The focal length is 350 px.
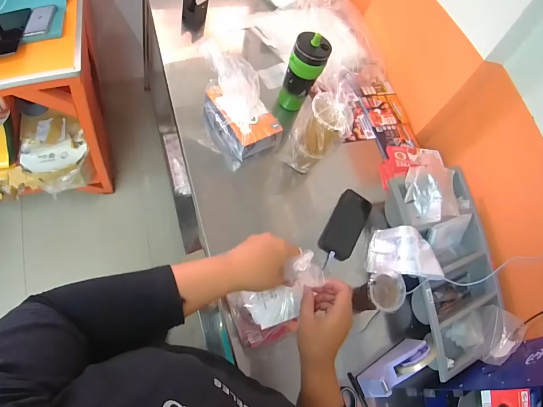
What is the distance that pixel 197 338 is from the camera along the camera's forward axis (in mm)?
1358

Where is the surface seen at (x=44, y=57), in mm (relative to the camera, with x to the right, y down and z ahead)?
(-614, -400, 759)

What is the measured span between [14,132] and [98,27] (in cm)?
66.4

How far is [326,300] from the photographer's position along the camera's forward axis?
0.541 m

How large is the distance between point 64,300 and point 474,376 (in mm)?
789

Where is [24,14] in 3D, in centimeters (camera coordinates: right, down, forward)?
(-75.6, -59.4, 78.5)

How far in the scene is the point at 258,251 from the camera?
1.542 feet

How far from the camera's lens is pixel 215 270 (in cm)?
43.2

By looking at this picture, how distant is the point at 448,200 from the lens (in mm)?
811

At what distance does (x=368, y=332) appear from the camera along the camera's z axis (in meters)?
1.400

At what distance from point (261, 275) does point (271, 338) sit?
0.172 m

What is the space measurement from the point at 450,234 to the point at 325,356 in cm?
52.2

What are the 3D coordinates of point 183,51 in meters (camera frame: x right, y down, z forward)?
(-0.251, -0.449, 0.950)

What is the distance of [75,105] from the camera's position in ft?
2.929

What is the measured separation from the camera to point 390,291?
2.242 feet

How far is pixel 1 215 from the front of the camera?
50.70 inches
